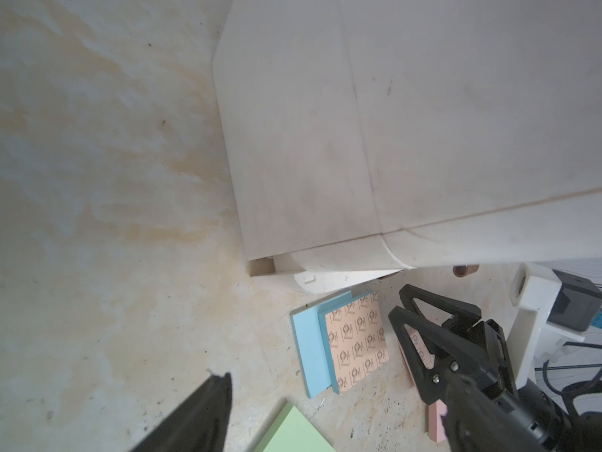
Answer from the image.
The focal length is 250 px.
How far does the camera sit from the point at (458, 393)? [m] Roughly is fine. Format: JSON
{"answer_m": 0.07}
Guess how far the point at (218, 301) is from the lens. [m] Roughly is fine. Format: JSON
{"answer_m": 0.21}
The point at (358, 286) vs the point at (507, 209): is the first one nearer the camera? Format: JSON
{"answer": false}
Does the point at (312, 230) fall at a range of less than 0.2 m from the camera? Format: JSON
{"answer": true}
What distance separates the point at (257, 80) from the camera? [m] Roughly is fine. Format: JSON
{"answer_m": 0.17}
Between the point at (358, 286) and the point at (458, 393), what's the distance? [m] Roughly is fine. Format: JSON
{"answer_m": 0.21}
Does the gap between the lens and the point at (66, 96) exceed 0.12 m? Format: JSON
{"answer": true}
